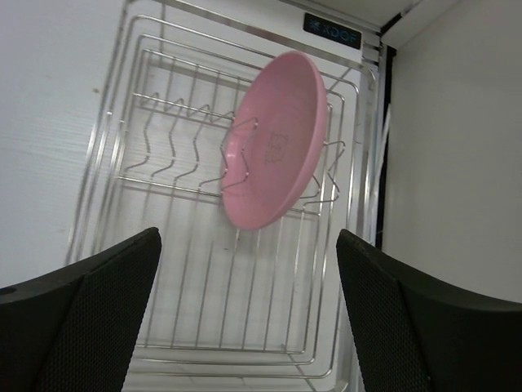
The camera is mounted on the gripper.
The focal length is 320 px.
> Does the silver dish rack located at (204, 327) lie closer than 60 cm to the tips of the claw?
yes
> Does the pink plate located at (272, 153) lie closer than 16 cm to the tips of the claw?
no
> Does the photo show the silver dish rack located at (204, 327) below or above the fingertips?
below
